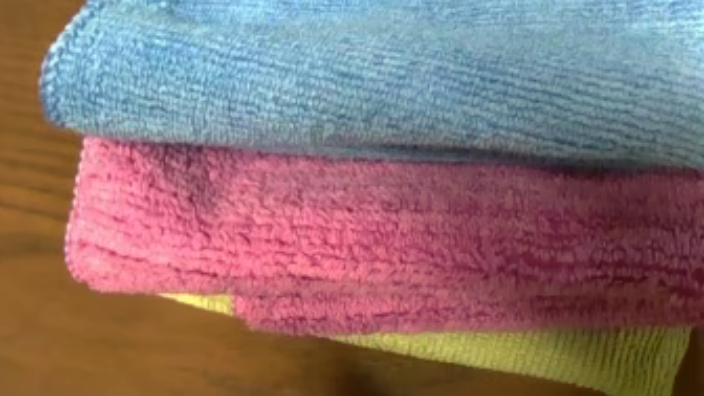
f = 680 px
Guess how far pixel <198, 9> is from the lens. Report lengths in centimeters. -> 15.4cm
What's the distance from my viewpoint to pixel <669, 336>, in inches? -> 6.0in
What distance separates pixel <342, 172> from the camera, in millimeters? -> 147mm
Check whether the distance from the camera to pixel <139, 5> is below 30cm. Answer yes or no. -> yes
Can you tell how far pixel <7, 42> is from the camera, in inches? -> 10.3in
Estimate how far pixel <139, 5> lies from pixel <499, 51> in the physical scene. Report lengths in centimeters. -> 8.0cm
